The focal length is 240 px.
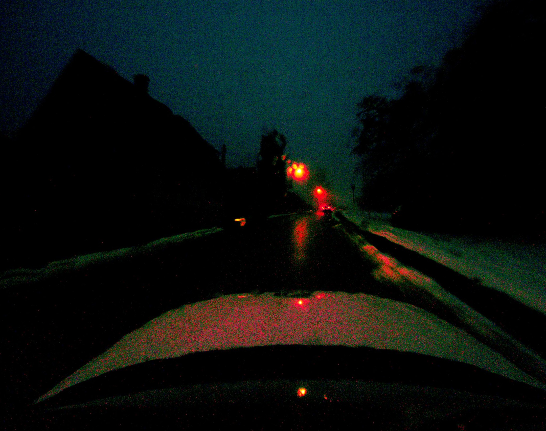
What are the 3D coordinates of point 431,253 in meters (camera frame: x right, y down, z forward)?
(3.88, 0.89, 5.65)

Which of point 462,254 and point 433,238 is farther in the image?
point 433,238

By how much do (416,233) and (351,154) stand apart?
5.64 meters

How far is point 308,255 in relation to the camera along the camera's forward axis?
704 centimetres

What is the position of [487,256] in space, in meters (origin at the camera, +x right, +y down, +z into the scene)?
(4.64, 0.87, 4.91)

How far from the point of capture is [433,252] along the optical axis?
18.5 feet

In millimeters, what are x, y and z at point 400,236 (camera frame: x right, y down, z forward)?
(4561, 702, 8250)

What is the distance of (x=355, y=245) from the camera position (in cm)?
755

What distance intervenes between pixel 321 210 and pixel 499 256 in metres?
41.8

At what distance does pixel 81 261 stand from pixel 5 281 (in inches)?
60.7

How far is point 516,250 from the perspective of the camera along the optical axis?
18.9 feet

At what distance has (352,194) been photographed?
16557mm

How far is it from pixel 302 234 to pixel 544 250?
7.76m

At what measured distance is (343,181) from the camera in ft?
54.8

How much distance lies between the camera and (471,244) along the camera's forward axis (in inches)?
252

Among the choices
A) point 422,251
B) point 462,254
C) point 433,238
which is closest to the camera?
point 462,254

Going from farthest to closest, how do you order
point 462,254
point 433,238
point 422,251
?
1. point 433,238
2. point 422,251
3. point 462,254

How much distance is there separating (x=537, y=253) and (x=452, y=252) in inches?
93.0

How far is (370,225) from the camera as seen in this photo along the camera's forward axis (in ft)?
40.7

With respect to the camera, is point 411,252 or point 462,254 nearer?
point 462,254

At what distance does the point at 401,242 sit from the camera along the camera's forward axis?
7310 mm

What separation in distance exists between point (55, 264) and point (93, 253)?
44.5 inches
